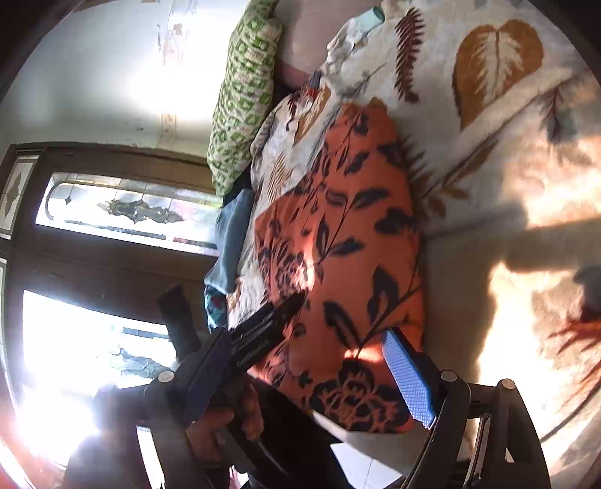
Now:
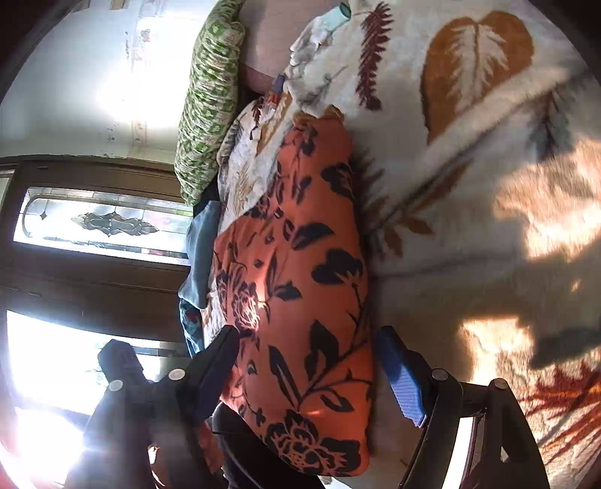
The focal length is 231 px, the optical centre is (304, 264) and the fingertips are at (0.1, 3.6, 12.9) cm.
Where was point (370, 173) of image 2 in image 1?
[413, 154]
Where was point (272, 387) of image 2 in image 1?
[326, 342]
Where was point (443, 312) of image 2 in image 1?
[481, 261]
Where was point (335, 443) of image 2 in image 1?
[388, 392]
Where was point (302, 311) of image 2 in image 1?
[364, 260]
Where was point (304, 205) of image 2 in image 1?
[362, 174]
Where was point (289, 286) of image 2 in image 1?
[348, 241]
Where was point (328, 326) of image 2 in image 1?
[389, 271]
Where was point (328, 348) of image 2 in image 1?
[390, 290]
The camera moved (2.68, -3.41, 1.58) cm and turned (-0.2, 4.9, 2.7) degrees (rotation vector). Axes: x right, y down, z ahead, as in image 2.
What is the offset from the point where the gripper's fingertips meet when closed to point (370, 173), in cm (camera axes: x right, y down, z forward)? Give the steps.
Match in image 1: (413, 154)
Lens distortion: too large to triangulate
Depth by eye ~ 17.3 cm
Right of the camera ~ 5.4 cm
Down from the camera ~ -7.4 cm
From the fingertips = (right, down, depth) - fingertips = (5.4, -7.4, 17.3) - (0.1, 3.6, 12.9) = (5.3, -11.0, 4.4) cm
If I closed now, would that point be between the fingertips? no
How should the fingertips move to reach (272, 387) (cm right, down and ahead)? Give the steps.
Match in image 1: (326, 342)
Lens distortion: too large to triangulate
Depth by eye ~ 14.9 cm
Right of the camera ~ -2.3 cm
Down from the camera ~ 8.9 cm
From the fingertips = (right, down, depth) - fingertips = (-2.3, 8.9, 14.9) - (0.1, 3.6, 12.9) = (-2.4, 5.3, 2.0) cm
If I closed now, would that point be between the fingertips? no
